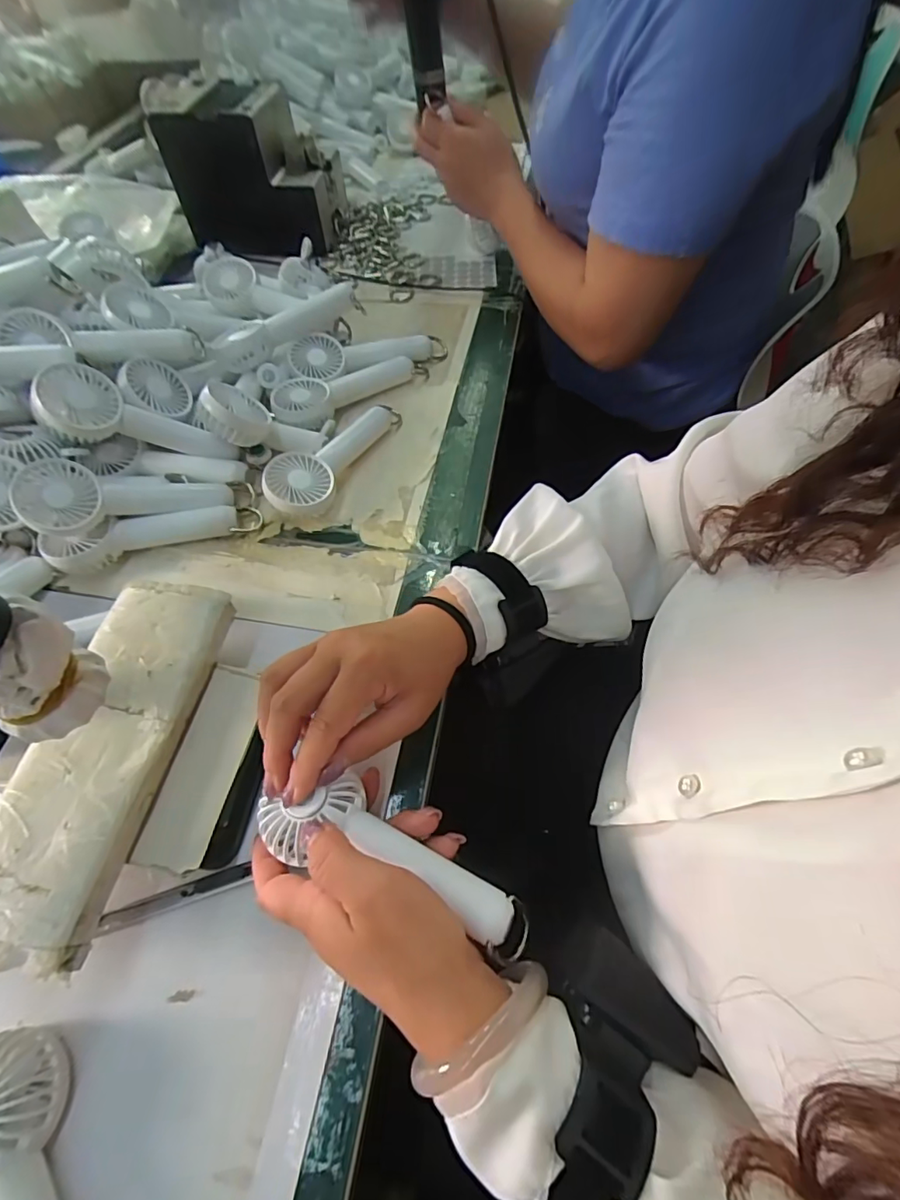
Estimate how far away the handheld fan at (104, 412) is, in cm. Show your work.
Opposite edges: (50, 366), (237, 458)
True span ≈ 17.8 cm
Apparent span = sqrt((237 - 50)^2 + (458 - 366)^2) = 208 px
Focal length ≈ 510 px
Depth = focal length * true span / apparent span = 510 * 17.8 / 208 = 43.6 cm
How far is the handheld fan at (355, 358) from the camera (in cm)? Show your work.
Opposite edges: (286, 357), (445, 357)
True span ≈ 16.7 cm
Apparent span = 445 - 286 = 159 px
Depth = focal length * true span / apparent span = 510 * 16.7 / 159 = 53.6 cm
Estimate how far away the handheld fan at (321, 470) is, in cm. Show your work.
Opposite edges: (262, 494), (400, 422)
True span ≈ 13.9 cm
Apparent span = sqrt((400 - 262)^2 + (494 - 422)^2) = 156 px
Depth = focal length * true span / apparent span = 510 * 13.9 / 156 = 45.4 cm
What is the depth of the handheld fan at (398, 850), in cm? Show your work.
Opposite edges: (258, 802), (528, 923)
True span ≈ 16.0 cm
Apparent span = sqrt((528 - 258)^2 + (923 - 802)^2) = 296 px
Depth = focal length * true span / apparent span = 510 * 16.0 / 296 = 27.6 cm
